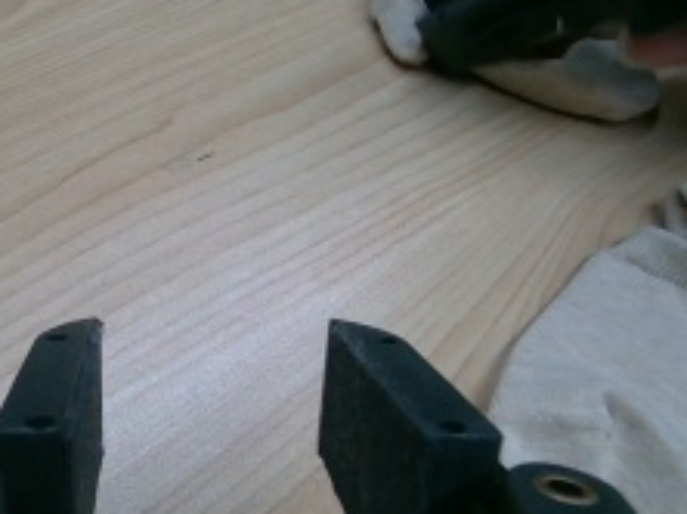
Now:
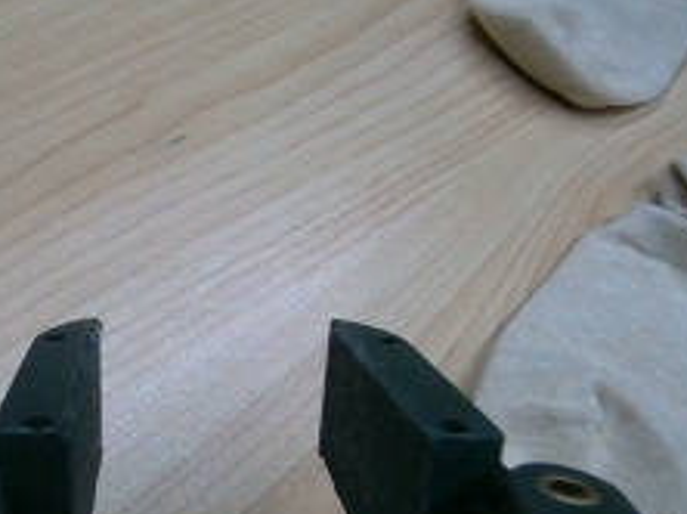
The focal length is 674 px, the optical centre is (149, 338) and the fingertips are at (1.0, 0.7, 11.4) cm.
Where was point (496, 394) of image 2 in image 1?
[511, 402]
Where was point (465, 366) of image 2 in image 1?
[481, 375]
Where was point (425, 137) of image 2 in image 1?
[442, 159]
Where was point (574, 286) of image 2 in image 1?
[583, 302]
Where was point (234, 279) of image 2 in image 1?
[261, 289]
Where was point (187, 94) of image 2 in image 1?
[214, 113]
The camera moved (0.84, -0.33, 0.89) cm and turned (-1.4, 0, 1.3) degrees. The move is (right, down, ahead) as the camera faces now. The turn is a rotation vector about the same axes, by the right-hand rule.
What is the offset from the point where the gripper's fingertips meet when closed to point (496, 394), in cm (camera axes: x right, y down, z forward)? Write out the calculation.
In image 1: (511, 402)
Lens distortion: small
With the camera's turn undone = (511, 402) rotated by (1.4, 0, -1.3) degrees = (511, 377)
Shift in y = 377 − 394 = -17 px
Pixels from centre = 377 − 338 = 39 px
Depth = (focal length × move down − pixels from centre × move ahead) / shift = (674 × (-0.33) − 39 × 0.89) / (-17) = (-222.42 − 34.71) / (-17) = -257.13 / (-17) = 15.1 cm
Right of the camera = (x − centre x) × depth / focal length = (496 − 149) × 15.1 / 674 = 7.8 cm
Down from the camera = (y − centre y) × depth / focal length = (394 − 338) × 15.1 / 674 = 1.3 cm
Offset = (right, down, depth) − fingertips = (7.8, 1.3, 15.1) − (1.0, 0.7, 11.4) = (6.8, 0.6, 3.7) cm
Is that point where the fingertips would close? no
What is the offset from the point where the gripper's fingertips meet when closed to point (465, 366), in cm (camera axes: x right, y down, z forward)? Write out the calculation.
In image 1: (481, 375)
Lens distortion: small
With the camera's turn undone = (481, 375) rotated by (1.4, 0, -1.3) degrees = (481, 351)
Shift in x = 481 − 465 = 16 px
Pixels from centre = 481 − 149 = 332 px
Depth = (focal length × move right − pixels from centre × move ahead) / shift = (674 × 0.84 − 332 × 0.89) / 16 = (566.16 − 295.48) / 16 = 270.68 / 16 = 16.9 cm
Right of the camera = (x − centre x) × depth / focal length = (465 − 149) × 16.9 / 674 = 7.9 cm
Down from the camera = (y − centre y) × depth / focal length = (366 − 338) × 16.9 / 674 = 0.7 cm
Offset = (right, down, depth) − fingertips = (7.9, 0.7, 16.9) − (1.0, 0.7, 11.4) = (6.9, 0.0, 5.5) cm
Is that point where the fingertips would close? no
